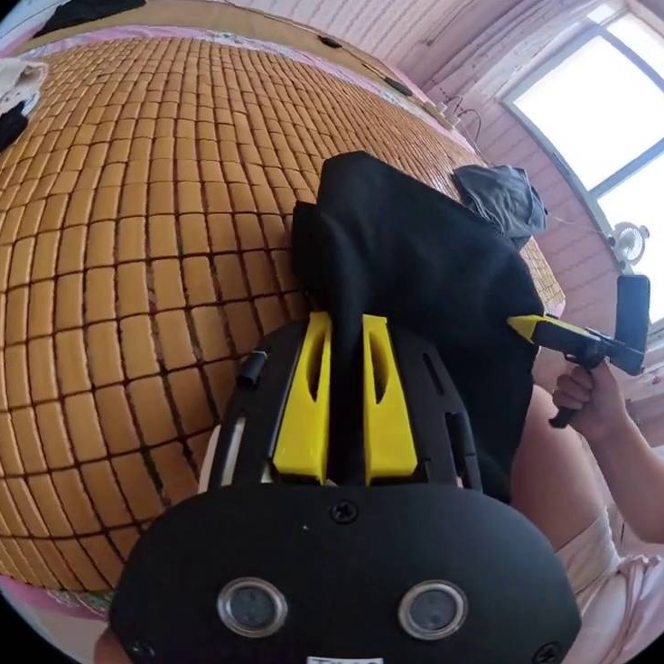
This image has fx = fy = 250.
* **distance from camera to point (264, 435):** 70 millimetres.
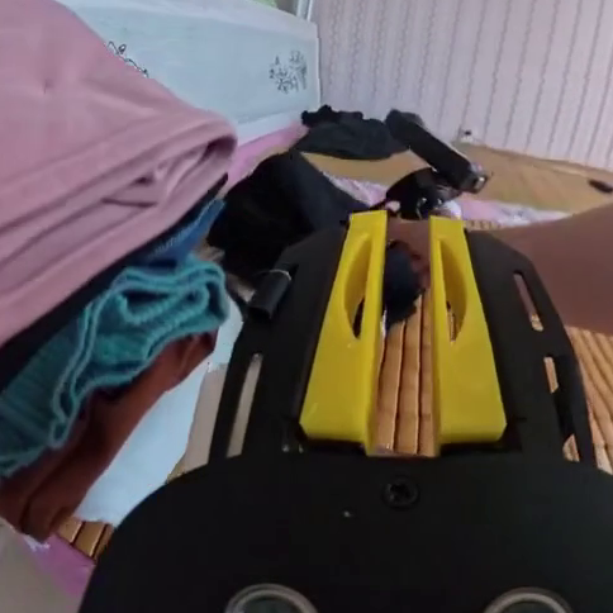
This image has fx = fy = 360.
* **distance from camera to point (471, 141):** 1705 millimetres.
